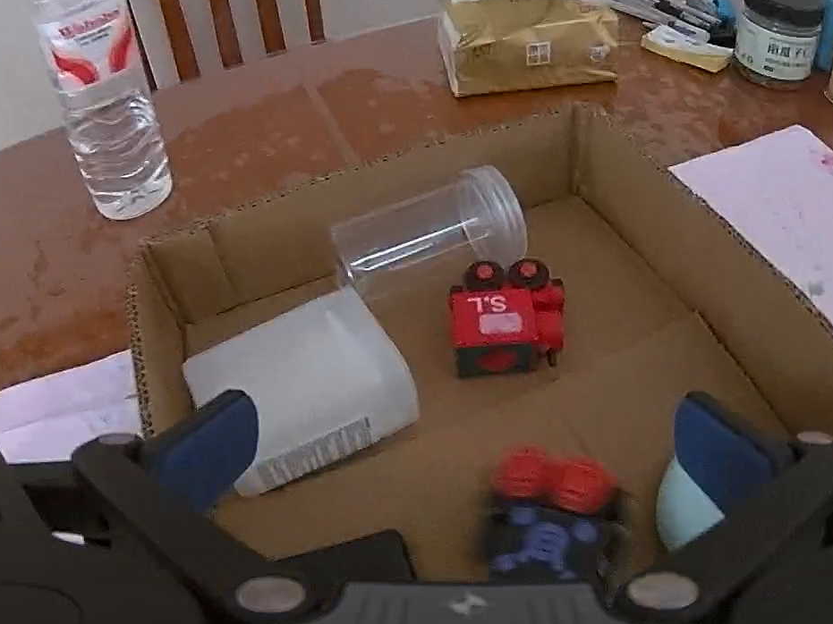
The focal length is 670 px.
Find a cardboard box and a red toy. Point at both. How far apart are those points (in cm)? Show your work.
Cardboard box: pixel (675, 307), depth: about 32.2 cm
Red toy: pixel (506, 319), depth: about 28.6 cm
Difference in the image plane: about 8.8 cm
Depth difference = 32.2 - 28.6 = 3.6 cm
Straight-line distance = sqrt(difference in the image plane^2 + depth difference^2) = sqrt(8.8^2 + 3.6^2) = 9.5 cm
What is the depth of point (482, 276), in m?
0.303
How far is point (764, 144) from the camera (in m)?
0.446
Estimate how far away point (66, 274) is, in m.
0.376
